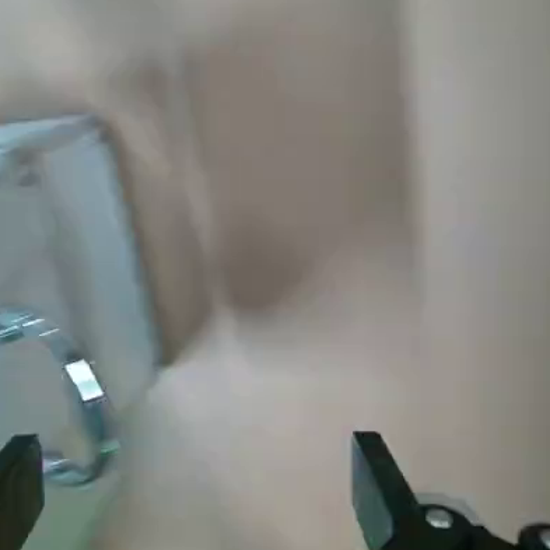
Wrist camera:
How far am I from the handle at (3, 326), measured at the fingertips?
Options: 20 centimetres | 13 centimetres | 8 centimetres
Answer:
20 centimetres
